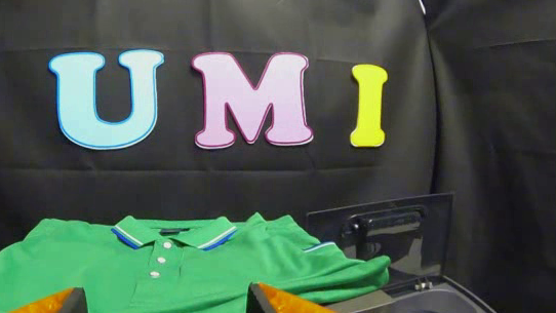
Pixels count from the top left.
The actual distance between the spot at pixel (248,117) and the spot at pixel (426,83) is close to 74.3 centimeters.
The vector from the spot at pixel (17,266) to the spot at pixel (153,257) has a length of 14.3 centimeters.
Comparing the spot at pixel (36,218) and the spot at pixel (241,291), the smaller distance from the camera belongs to the spot at pixel (241,291).
